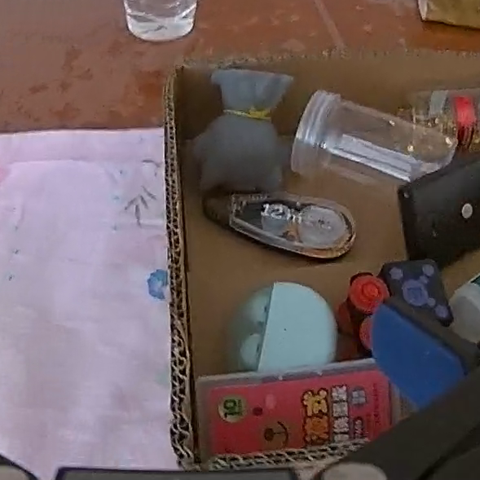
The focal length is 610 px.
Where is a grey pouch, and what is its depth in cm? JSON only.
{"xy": [239, 150], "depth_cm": 33.8}
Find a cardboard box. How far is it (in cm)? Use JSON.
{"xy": [216, 267], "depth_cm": 32.2}
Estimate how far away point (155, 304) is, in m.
0.320
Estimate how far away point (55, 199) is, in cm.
37.8
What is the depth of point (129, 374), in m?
0.289
